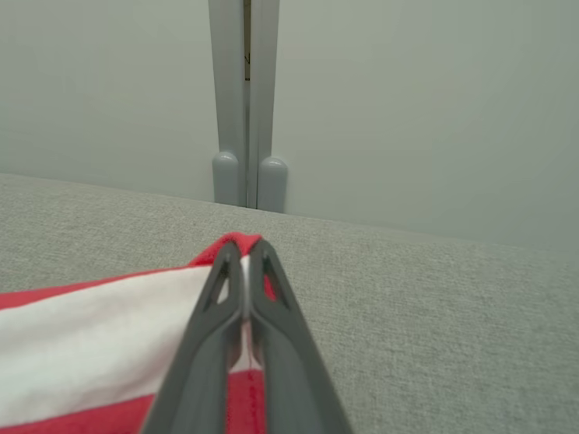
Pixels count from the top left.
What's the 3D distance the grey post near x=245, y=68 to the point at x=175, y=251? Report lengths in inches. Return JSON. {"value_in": 12.0}
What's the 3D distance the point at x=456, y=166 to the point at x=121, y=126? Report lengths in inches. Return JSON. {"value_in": 17.5}
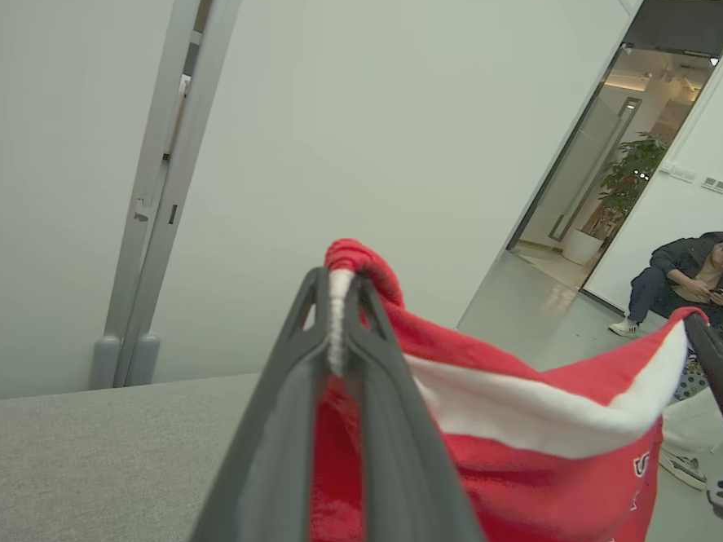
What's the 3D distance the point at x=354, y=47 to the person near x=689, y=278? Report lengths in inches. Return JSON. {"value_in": 127.1}
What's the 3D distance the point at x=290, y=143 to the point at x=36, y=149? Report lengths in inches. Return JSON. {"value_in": 14.8}
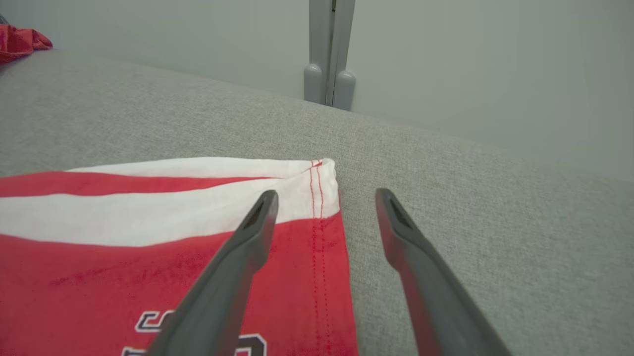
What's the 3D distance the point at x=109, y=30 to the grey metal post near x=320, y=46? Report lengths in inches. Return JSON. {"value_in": 20.2}
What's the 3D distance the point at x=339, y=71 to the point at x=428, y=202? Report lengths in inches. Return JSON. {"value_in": 14.8}
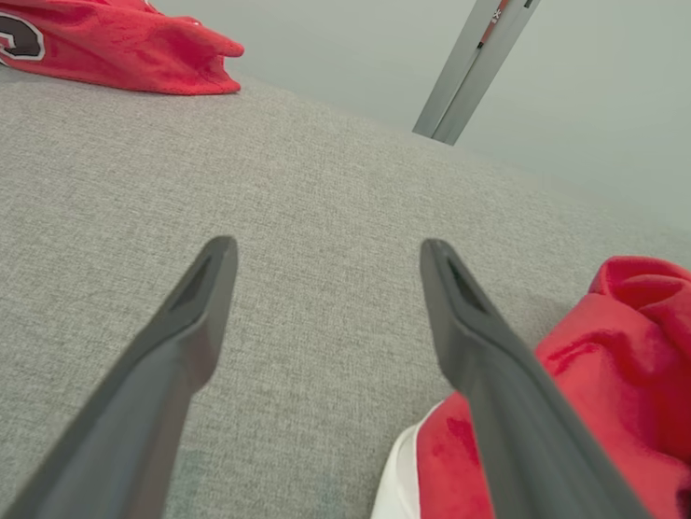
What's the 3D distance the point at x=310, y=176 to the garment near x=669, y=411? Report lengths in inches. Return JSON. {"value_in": 8.3}
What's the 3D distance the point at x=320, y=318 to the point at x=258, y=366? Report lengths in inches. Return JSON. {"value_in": 1.5}
